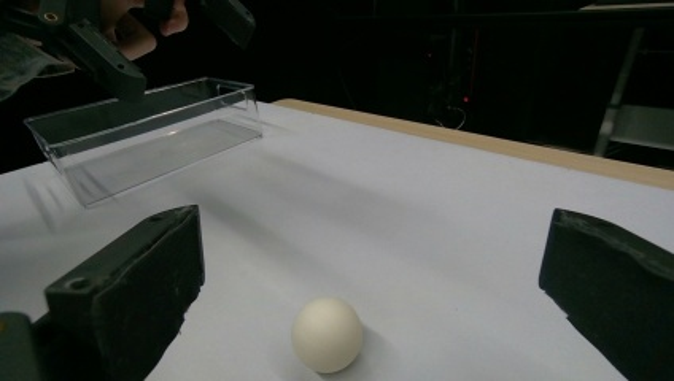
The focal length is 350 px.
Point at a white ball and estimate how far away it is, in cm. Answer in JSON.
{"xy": [328, 326], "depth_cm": 18.1}
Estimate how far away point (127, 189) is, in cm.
42.3
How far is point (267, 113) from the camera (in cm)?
64.8
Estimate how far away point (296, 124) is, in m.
0.578
